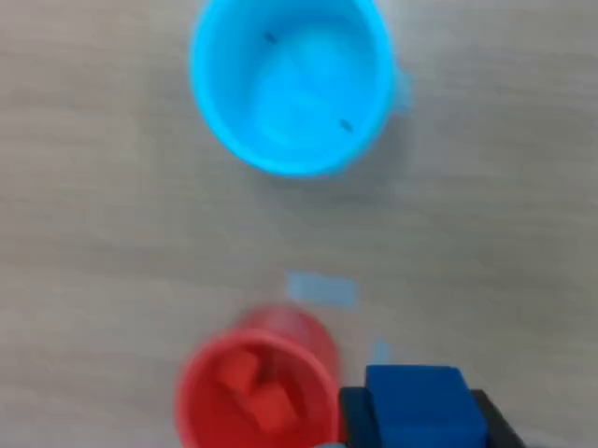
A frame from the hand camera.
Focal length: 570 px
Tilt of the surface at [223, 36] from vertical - 8°
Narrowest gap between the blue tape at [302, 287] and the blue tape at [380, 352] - 2.5 cm
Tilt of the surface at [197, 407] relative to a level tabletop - 87°
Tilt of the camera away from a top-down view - 13°
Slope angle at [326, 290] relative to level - 0°
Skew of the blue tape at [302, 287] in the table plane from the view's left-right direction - 5°
